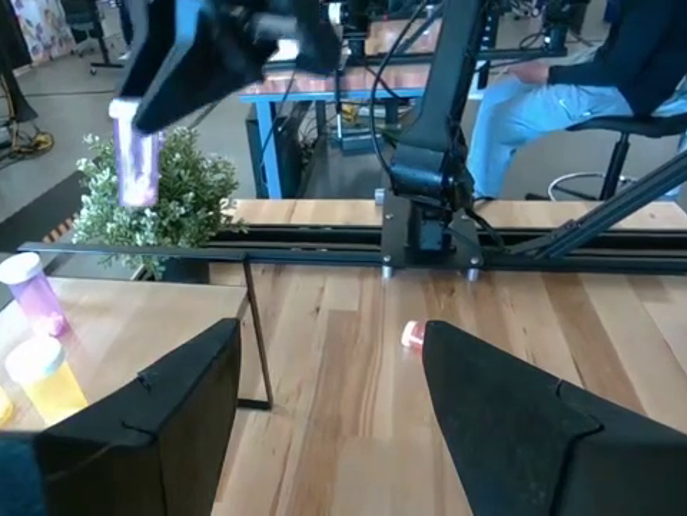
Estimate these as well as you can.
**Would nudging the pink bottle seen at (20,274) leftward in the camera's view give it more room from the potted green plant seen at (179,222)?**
Yes

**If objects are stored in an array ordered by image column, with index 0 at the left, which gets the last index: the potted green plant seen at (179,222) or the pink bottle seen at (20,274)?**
The potted green plant

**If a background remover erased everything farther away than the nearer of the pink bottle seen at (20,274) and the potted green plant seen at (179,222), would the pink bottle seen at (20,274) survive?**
Yes

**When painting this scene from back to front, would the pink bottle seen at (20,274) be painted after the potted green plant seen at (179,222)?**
Yes

